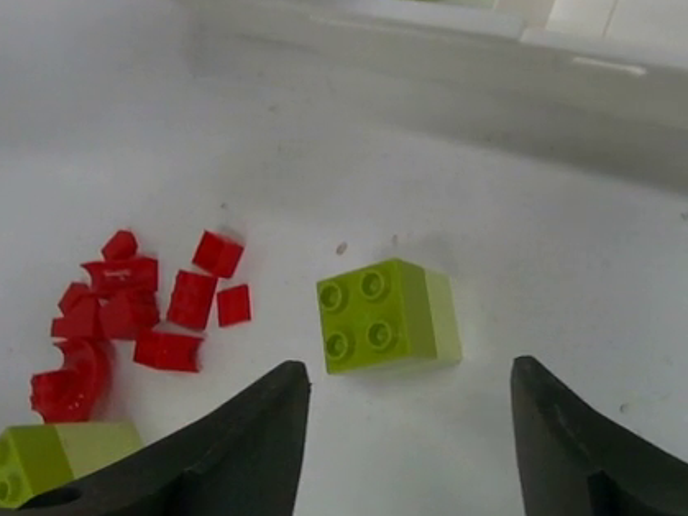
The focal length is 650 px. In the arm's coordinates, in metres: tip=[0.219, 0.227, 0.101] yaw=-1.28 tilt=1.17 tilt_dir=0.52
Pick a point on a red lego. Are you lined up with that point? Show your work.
Red lego: at (219, 252)
Where the gripper would land if lowered straight down: (527, 394)
Error right in the picture ≈ -0.128 m
Error up in the picture ≈ 0.063 m
Picture right, in the arm's axes = (cos(yaw), sin(yaw)) = (cos(-1.28), sin(-1.28)) = (0.287, -0.958)
Picture up, in the arm's axes = (-sin(yaw), cos(yaw)) = (0.958, 0.287)
Move = error right × picture right + error up × picture up = -0.128 × (0.287, -0.958) + 0.063 × (0.958, 0.287) = (0.024, 0.141) m
Target = tip + move = (0.219, 0.227) + (0.024, 0.141) = (0.243, 0.368) m
Length of the move = √(0.024² + 0.141²) = 0.143 m
Lined up (within 0.02 m)? 0.143 ≥ 0.02, so no
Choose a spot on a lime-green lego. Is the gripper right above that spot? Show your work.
Lime-green lego: at (28, 460)
Where the gripper would land if lowered straight down: (527, 394)
Error right in the picture ≈ -0.180 m
Error up in the picture ≈ -0.021 m
Picture right, in the arm's axes = (cos(yaw), sin(yaw)) = (cos(-1.28), sin(-1.28)) = (0.287, -0.958)
Picture up, in the arm's axes = (-sin(yaw), cos(yaw)) = (0.958, 0.287)
Move = error right × picture right + error up × picture up = -0.180 × (0.287, -0.958) + (-0.021) × (0.958, 0.287) = (-0.072, 0.166) m
Target = tip + move = (0.219, 0.227) + (-0.072, 0.166) = (0.147, 0.393) m
Length of the move = √((-0.072)² + 0.166²) = 0.181 m
Lined up (within 0.02 m)? 0.181 ≥ 0.02, so no
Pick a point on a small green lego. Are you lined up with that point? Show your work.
Small green lego: at (386, 313)
Where the gripper would land if lowered straight down: (527, 394)
Error right in the picture ≈ -0.030 m
Error up in the picture ≈ 0.023 m
Picture right, in the arm's axes = (cos(yaw), sin(yaw)) = (cos(-1.28), sin(-1.28)) = (0.287, -0.958)
Picture up, in the arm's axes = (-sin(yaw), cos(yaw)) = (0.958, 0.287)
Move = error right × picture right + error up × picture up = -0.030 × (0.287, -0.958) + 0.023 × (0.958, 0.287) = (0.013, 0.035) m
Target = tip + move = (0.219, 0.227) + (0.013, 0.035) = (0.232, 0.262) m
Length of the move = √(0.013² + 0.035²) = 0.037 m
Lined up (within 0.02 m)? 0.037 ≥ 0.02, so no
